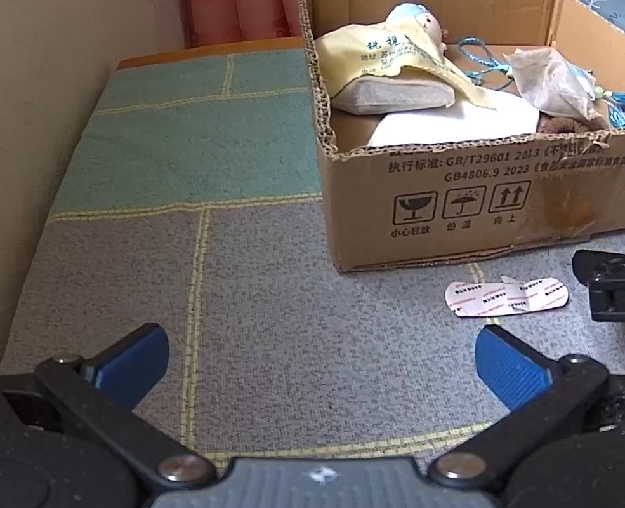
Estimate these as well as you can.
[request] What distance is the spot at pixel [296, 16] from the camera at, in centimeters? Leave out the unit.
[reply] 74.7
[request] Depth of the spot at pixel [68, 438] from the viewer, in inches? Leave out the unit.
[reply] 2.5
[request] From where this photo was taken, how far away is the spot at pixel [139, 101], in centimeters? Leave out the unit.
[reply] 36.4
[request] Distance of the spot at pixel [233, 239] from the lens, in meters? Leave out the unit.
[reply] 0.261
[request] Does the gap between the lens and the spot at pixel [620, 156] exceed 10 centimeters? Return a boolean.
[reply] true
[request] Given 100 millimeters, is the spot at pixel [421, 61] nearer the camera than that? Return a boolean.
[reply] false
